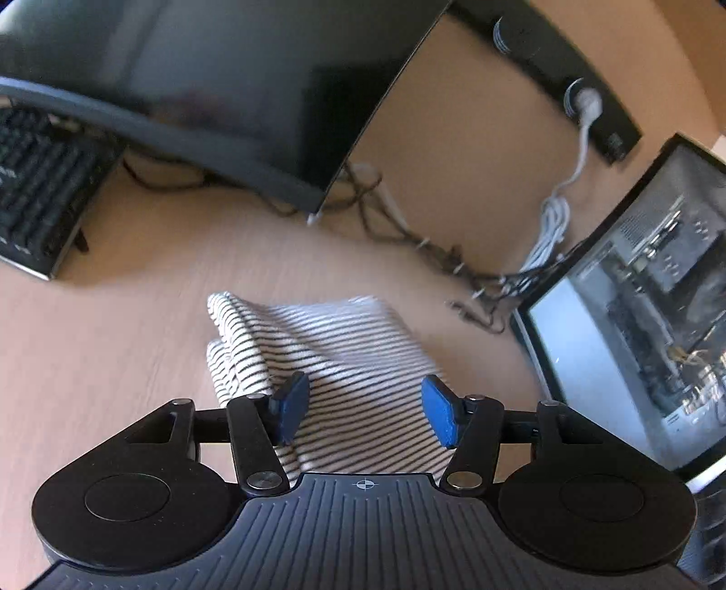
For my depth test, please say which of the spot at pixel (524, 222) and the desk at pixel (114, 345) is the farther object.
[A] the desk at pixel (114, 345)
[B] the spot at pixel (524, 222)
Answer:
[B] the spot at pixel (524, 222)
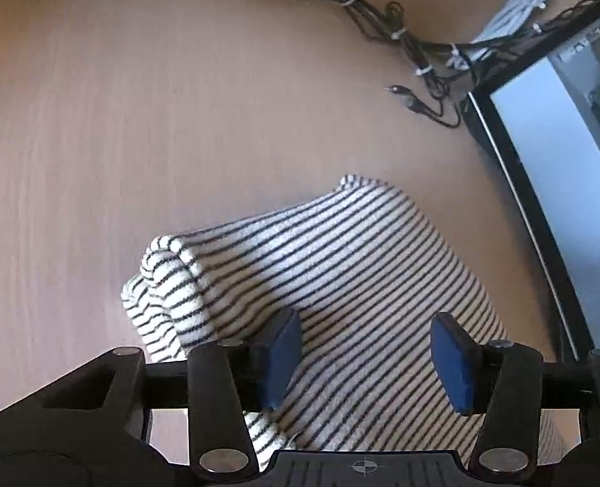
For my depth test, please say which of the spot at pixel (484, 471) and the spot at pixel (250, 147) is the farther object.
[A] the spot at pixel (250, 147)
[B] the spot at pixel (484, 471)
Answer:
[A] the spot at pixel (250, 147)
